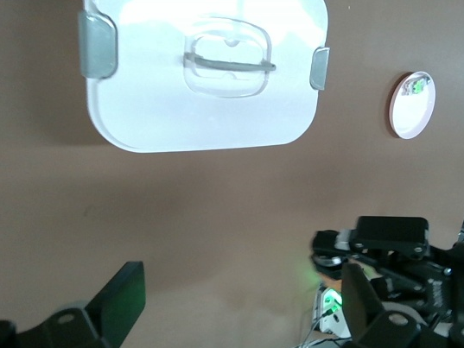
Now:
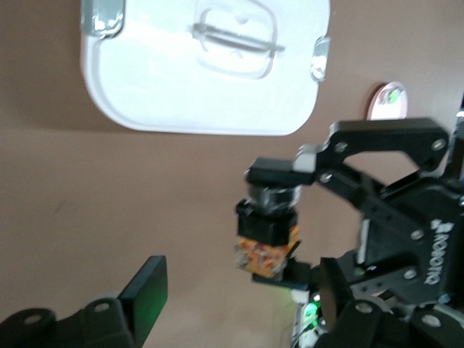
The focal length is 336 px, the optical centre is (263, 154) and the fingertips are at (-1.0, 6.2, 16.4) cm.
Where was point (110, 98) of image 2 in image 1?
[110, 130]
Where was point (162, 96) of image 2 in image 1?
[159, 122]
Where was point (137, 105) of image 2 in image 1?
[136, 133]
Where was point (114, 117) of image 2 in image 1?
[116, 145]
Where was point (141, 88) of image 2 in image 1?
[138, 118]
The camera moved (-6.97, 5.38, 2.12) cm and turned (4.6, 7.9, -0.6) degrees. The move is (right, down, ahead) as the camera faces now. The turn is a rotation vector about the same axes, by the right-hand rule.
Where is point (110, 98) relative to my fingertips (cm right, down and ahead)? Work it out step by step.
Same point in image 1: (110, 130)
Lens distortion: small
With the camera's turn undone = (110, 130) rotated by (-4.6, -7.9, 0.6) degrees = (51, 154)
Disparity in x = 51 - 110 = -59 px
Pixels from centre = 51 - 263 = -212 px
Depth = (focal length × move right - pixels from centre × move ahead) / disparity = (336 × (-6.97) - (-212) × 2.12) / (-59) = (-2341.92 - (-449.44)) / (-59) = -1892.48 / (-59) = 32.1 cm
Right of the camera = (x - centre x) × depth / focal length = (110 - 263) × 32.1 / 336 = -14.6 cm
Down from the camera = (y - centre y) × depth / focal length = (98 - 154) × 32.1 / 336 = -5.4 cm
From the fingertips = (right, down, depth) - fingertips = (-14.6, -5.4, 32.1) - (-1.0, 6.2, 16.4) = (-13.6, -11.6, 15.7) cm
Between the fingers? no
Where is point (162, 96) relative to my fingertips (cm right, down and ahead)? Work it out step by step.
Same point in image 1: (159, 122)
Lens distortion: small
With the camera's turn undone = (159, 122) rotated by (-4.6, -7.9, 0.6) degrees = (106, 147)
Disparity in x = 106 - 162 = -56 px
Pixels from centre = 106 - 263 = -157 px
Depth = (focal length × move right - pixels from centre × move ahead) / disparity = (336 × (-6.97) - (-157) × 2.12) / (-56) = (-2341.92 - (-332.84)) / (-56) = -2009.08 / (-56) = 35.9 cm
Right of the camera = (x - centre x) × depth / focal length = (162 - 263) × 35.9 / 336 = -10.8 cm
Down from the camera = (y - centre y) × depth / focal length = (96 - 154) × 35.9 / 336 = -6.2 cm
From the fingertips = (right, down, depth) - fingertips = (-10.8, -6.2, 35.9) - (-1.0, 6.2, 16.4) = (-9.8, -12.4, 19.5) cm
Between the fingers? no
